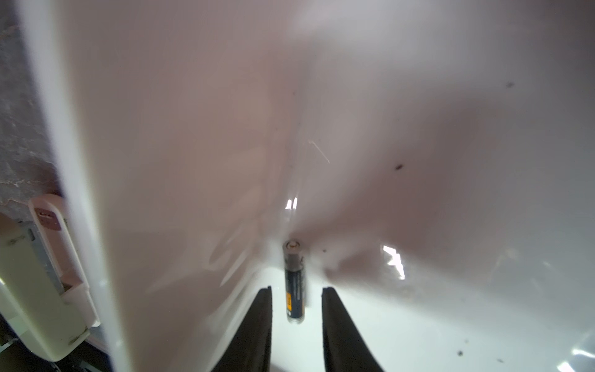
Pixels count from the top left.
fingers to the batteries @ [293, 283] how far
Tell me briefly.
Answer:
I estimate 0.009 metres.
